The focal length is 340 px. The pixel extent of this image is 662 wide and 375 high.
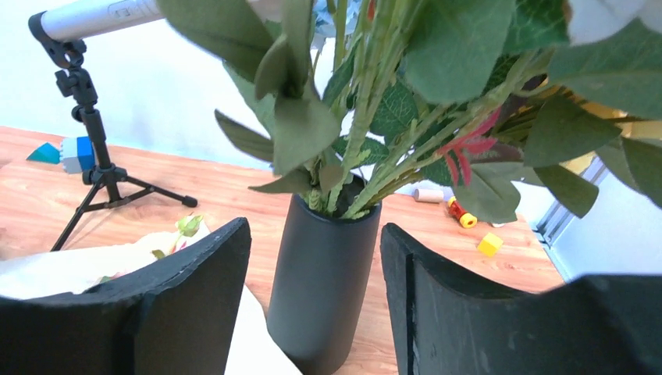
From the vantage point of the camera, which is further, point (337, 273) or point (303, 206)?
point (337, 273)

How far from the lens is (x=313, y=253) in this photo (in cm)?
26.2

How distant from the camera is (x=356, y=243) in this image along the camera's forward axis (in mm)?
260

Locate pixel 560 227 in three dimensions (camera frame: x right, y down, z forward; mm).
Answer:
(446, 81, 637)

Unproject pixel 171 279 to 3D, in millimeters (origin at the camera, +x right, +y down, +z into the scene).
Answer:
(-38, 23, 81)

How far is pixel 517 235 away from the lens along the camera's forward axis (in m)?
0.610

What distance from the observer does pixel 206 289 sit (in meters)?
0.098

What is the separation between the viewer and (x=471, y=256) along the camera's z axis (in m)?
0.544

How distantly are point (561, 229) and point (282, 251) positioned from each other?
59.8cm

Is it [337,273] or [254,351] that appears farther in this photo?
[254,351]

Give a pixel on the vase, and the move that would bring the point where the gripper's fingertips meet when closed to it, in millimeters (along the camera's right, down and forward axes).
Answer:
[323, 290], offset (2, 70, 133)

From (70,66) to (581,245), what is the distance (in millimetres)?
799

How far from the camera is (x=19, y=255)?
40.9 centimetres

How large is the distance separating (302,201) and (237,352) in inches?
8.21

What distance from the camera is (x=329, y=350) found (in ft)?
1.066

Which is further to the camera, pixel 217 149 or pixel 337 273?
pixel 217 149

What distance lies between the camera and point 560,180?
144 millimetres

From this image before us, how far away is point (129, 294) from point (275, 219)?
47.4 centimetres
